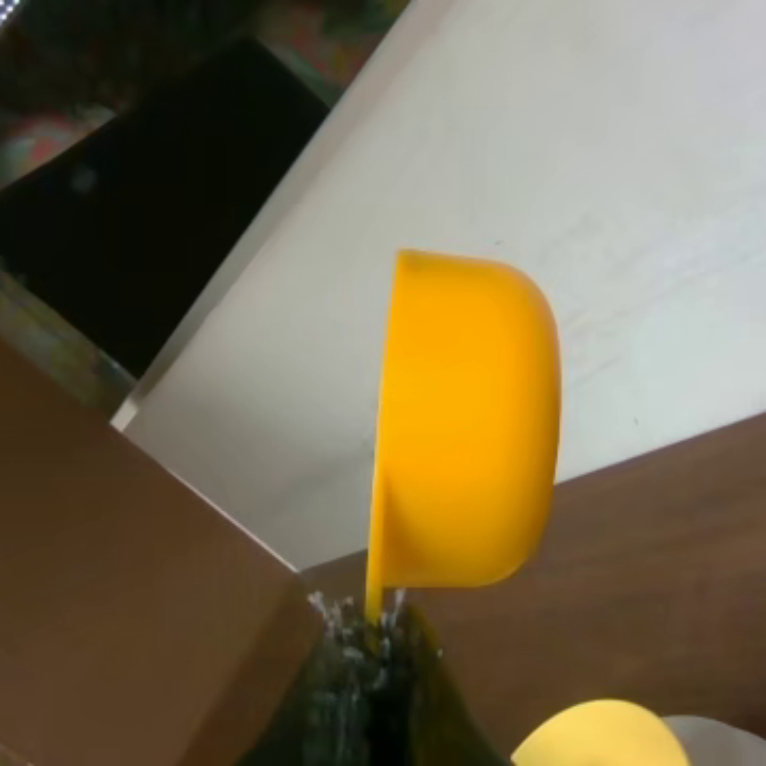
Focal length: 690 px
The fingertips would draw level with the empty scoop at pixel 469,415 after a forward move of 0.019 m.
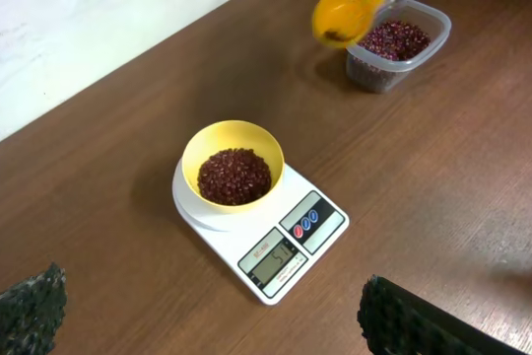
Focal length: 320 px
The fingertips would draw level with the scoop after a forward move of 0.347 m.
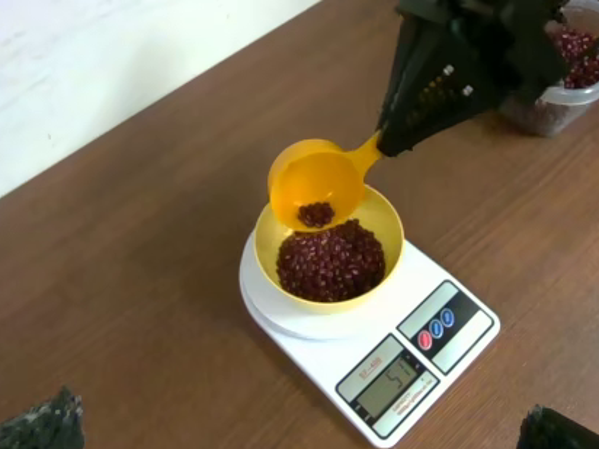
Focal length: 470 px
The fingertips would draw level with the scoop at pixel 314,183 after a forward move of 0.244 m.
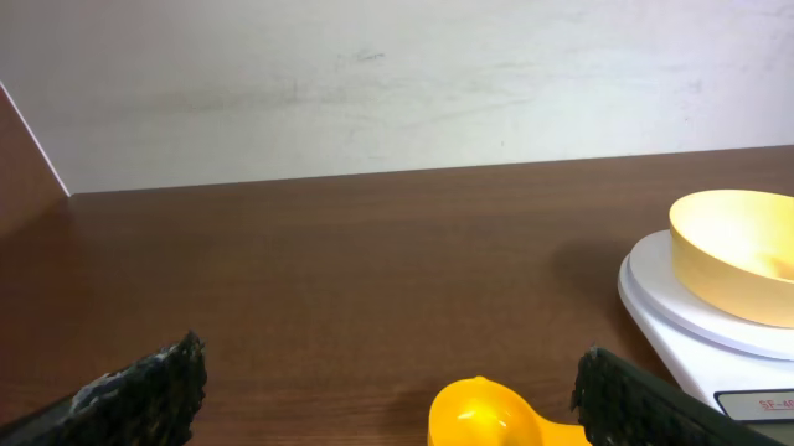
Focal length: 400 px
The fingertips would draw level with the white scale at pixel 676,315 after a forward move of 0.152 m.
